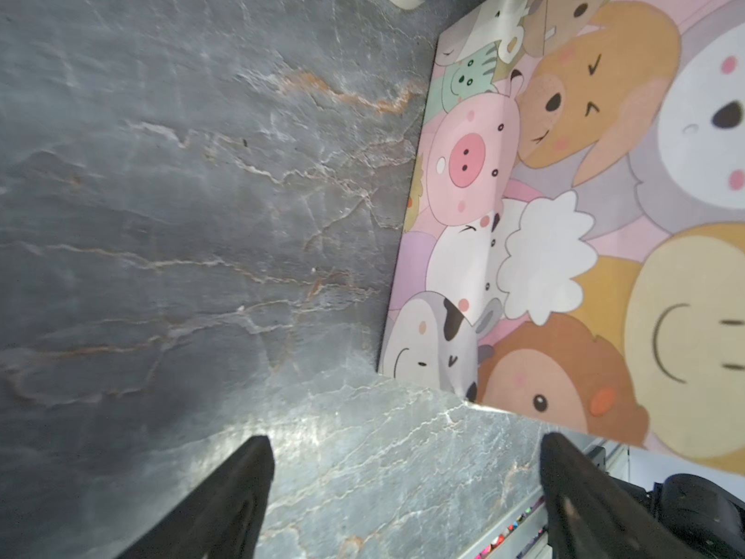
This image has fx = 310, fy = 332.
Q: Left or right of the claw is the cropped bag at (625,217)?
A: right
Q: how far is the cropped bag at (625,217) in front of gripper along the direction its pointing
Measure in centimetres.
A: 3.5
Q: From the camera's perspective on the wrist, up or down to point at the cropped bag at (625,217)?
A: up
